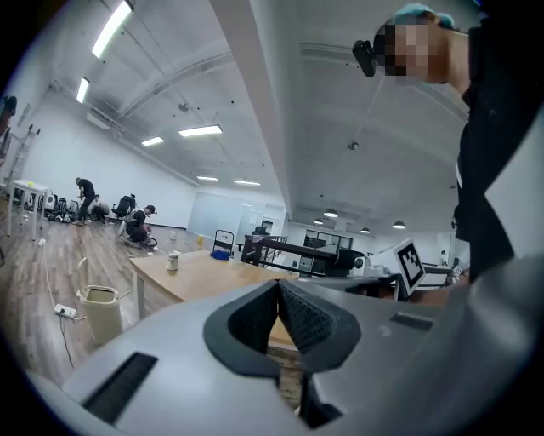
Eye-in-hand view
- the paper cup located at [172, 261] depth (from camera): 2 ft
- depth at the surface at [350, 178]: 13 ft
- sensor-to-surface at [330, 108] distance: 7 ft
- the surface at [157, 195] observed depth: 15 ft
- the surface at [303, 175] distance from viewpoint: 15 ft
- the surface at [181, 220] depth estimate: 21 ft
